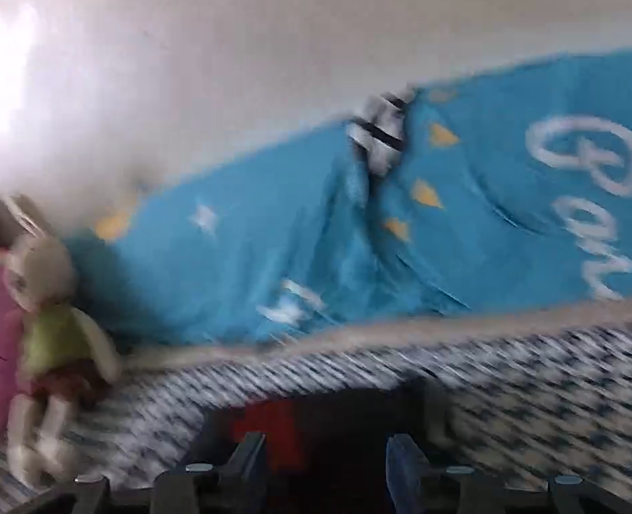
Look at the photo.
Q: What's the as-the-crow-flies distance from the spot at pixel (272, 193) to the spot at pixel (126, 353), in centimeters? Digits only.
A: 29.7
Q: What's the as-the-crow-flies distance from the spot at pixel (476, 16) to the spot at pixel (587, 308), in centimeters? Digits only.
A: 24.2
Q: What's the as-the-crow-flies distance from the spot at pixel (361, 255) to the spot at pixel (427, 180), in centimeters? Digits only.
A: 7.8
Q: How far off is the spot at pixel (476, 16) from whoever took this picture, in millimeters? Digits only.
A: 361
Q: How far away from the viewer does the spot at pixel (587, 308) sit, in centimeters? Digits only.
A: 30.3
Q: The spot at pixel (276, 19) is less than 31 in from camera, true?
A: Yes.
